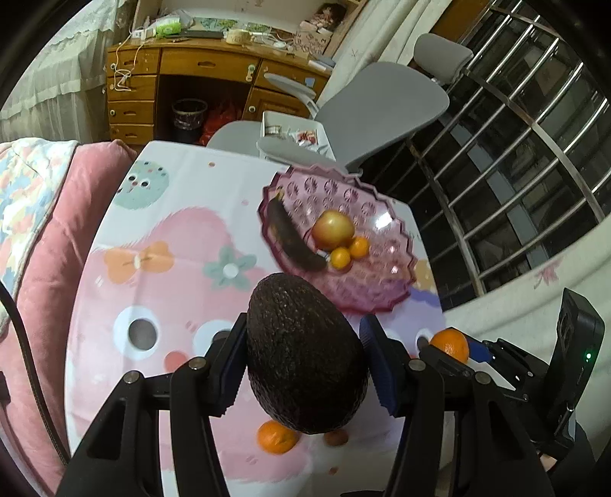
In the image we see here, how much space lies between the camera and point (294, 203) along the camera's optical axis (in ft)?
1.272

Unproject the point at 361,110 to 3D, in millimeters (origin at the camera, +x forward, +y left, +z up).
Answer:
(637, -187, 483)

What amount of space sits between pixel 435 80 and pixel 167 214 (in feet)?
2.758

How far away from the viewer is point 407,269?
1.209 ft

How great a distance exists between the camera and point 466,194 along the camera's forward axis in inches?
21.10

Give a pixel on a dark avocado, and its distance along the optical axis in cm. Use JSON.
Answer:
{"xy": [306, 352], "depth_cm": 8.4}

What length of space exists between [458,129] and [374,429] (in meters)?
0.819

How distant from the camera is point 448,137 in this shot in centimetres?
58.9

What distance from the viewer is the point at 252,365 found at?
0.297 ft

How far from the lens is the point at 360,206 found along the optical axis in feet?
1.442

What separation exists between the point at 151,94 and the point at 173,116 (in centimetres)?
34.0

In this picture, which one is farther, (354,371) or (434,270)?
(434,270)

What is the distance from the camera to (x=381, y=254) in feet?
1.357

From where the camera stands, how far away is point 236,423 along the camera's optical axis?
22.4 centimetres

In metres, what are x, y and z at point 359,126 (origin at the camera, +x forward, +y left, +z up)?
(0.624, -0.171, 0.406)

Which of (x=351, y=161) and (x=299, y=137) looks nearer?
(x=351, y=161)

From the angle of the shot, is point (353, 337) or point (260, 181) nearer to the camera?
point (353, 337)

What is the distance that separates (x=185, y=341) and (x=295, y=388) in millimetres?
228
